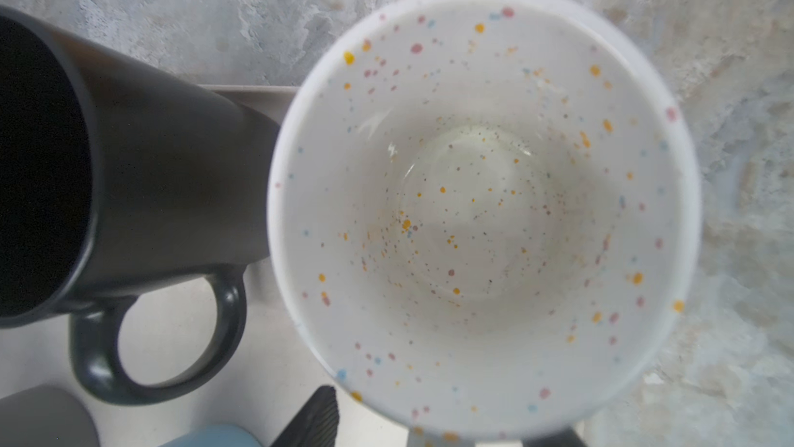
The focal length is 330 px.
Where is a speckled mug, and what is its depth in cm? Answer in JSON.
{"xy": [486, 197], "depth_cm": 15.3}
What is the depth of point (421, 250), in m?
0.161
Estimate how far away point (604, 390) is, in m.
0.064
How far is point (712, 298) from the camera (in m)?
0.148
